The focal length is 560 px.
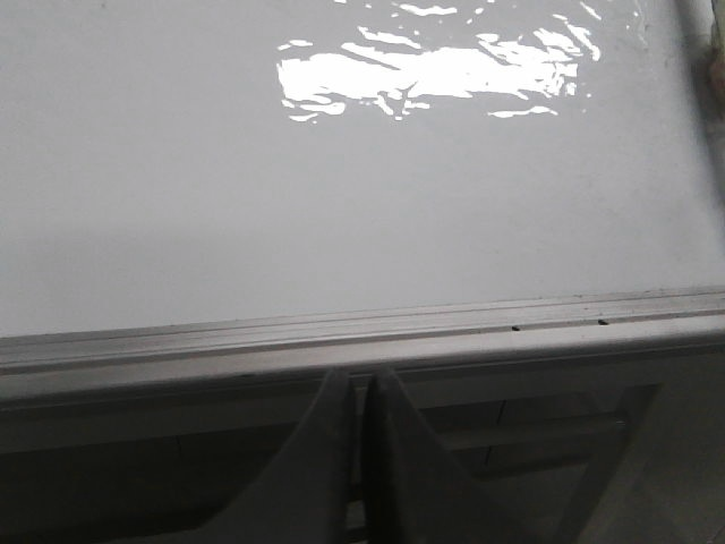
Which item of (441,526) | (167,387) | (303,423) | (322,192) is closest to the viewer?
(441,526)

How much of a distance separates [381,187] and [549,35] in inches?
3.65

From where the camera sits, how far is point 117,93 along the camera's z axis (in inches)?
7.54

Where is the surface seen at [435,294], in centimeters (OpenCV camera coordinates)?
(2.5, 1.6, 19.5)

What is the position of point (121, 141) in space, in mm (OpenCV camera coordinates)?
(-81, -36, 189)

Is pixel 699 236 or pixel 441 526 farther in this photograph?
pixel 699 236

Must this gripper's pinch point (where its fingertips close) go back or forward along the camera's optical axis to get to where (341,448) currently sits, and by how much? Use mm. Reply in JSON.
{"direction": "back", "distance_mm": 35}

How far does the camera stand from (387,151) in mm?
202

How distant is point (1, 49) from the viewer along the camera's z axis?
188 millimetres

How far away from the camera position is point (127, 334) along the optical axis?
179 millimetres

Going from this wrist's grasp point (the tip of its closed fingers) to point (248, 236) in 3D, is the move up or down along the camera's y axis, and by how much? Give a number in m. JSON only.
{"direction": "up", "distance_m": 0.037}

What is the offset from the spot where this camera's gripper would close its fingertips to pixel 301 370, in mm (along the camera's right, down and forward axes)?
(-19, 5, 62)

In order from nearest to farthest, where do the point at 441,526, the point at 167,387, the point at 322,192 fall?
the point at 441,526, the point at 167,387, the point at 322,192

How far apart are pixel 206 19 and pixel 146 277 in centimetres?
9.3

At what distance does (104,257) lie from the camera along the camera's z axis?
0.182m

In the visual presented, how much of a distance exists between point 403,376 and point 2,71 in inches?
6.57

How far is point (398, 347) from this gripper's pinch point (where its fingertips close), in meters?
0.073

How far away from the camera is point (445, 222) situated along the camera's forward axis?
0.657ft

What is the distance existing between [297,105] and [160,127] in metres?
0.047

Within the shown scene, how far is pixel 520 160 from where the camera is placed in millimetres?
209

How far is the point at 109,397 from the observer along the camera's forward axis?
16.8 centimetres

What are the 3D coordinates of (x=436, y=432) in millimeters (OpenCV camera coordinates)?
(25, 63, 194)

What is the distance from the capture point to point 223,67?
0.199 m

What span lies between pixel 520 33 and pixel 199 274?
0.496 ft

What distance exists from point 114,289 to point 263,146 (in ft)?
0.223

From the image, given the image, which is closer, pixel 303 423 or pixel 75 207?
pixel 303 423

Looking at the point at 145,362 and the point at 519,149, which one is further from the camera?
the point at 519,149
